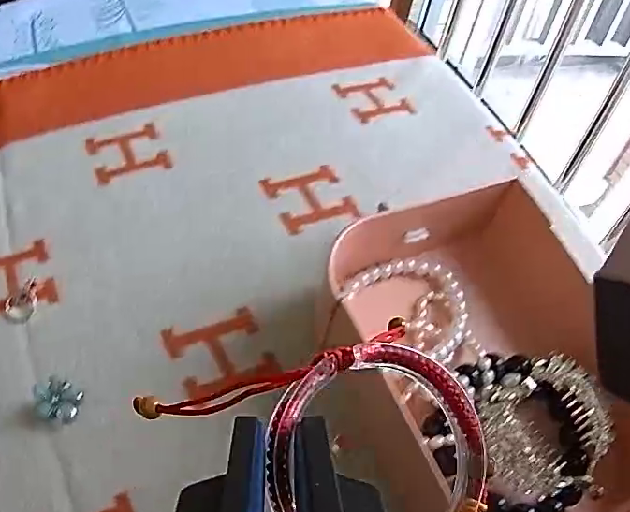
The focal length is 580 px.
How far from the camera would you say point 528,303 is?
309 millimetres

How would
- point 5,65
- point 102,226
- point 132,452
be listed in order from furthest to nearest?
point 5,65
point 102,226
point 132,452

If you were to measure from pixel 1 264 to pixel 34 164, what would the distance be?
0.076 meters

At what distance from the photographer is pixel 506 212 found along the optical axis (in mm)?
314

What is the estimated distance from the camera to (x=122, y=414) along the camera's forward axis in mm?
243

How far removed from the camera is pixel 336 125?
1.235ft

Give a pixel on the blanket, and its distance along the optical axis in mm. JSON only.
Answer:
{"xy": [103, 218], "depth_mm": 306}

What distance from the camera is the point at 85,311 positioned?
27.1cm

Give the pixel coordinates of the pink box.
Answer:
(627, 499)

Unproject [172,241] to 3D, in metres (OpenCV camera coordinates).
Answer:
(-0.076, -0.008, 0.303)

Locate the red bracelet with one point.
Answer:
[370, 443]

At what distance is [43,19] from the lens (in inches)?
16.65

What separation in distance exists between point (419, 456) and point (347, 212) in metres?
0.161

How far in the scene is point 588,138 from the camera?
730 millimetres

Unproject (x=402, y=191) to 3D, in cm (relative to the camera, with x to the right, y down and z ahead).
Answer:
(5.3, -4.0, 34.9)

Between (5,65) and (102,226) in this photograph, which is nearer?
(102,226)

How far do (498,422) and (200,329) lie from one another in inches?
5.89

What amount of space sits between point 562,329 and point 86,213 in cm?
27.0

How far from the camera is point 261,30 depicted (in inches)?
17.14

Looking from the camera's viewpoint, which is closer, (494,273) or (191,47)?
(494,273)
